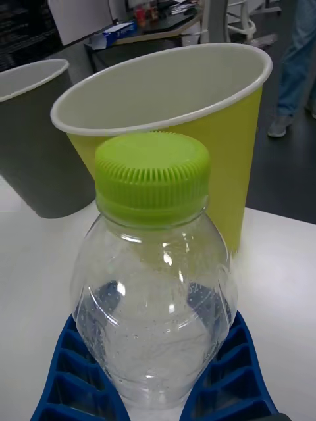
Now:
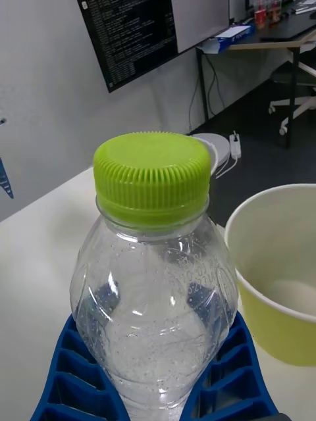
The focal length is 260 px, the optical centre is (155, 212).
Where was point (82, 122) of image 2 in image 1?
out of view
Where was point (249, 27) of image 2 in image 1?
[132, 23]
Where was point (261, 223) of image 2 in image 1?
[119, 114]
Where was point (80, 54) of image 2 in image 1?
out of view
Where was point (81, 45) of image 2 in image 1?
out of view
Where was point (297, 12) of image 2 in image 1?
[173, 13]
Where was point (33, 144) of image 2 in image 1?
out of view
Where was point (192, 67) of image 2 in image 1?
[86, 67]
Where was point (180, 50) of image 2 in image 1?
[64, 44]
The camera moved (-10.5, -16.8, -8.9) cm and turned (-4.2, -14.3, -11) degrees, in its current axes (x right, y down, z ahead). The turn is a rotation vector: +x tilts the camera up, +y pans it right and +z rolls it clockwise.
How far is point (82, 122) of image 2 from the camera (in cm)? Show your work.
Same point in image 1: out of view, so can't triangulate
Estimated depth ≈ 180.2 cm
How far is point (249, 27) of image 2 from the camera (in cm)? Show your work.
Same point in image 1: (132, 23)
Lens distortion: too large to triangulate
Estimated depth ≈ 181.4 cm
